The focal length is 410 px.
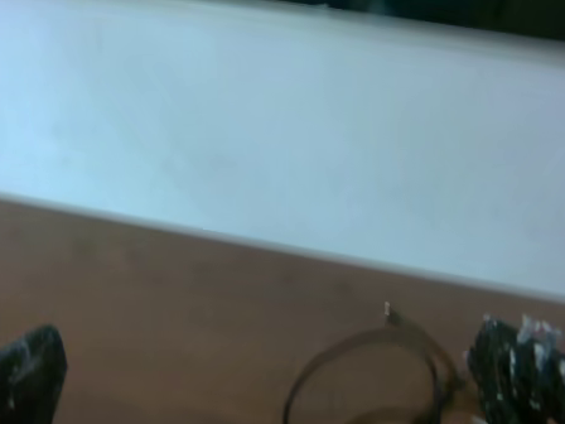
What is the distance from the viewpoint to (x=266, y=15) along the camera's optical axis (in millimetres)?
574

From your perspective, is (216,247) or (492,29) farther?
(216,247)

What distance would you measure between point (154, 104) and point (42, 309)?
0.34m

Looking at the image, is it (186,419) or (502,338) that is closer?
(502,338)

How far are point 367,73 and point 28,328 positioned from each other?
0.56 metres

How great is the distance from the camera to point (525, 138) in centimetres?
62.3

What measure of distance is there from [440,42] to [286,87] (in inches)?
8.70

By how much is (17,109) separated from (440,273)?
0.77m

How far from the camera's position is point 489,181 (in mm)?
654

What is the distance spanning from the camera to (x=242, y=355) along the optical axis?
0.48 meters

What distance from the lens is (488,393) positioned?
9.2 centimetres

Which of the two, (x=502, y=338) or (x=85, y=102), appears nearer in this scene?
(x=502, y=338)

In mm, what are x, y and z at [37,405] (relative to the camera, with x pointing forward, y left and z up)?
(82, 51, -40)

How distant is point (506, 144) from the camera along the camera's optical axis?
62.9cm

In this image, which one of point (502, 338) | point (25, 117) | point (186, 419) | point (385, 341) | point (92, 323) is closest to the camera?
point (502, 338)

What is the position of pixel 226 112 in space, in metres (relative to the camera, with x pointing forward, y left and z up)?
(0.632, 0.088, 0.154)

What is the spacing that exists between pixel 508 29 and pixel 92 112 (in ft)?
2.06

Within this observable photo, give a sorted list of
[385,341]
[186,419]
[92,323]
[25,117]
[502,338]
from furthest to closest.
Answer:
[25,117] > [385,341] > [92,323] > [186,419] > [502,338]

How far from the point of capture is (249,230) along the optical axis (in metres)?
0.72

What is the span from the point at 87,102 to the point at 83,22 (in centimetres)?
11.9

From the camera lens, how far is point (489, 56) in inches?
22.87

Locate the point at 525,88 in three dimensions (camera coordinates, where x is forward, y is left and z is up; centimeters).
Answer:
(59.5, -34.3, 17.4)

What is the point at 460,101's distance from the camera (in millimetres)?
607
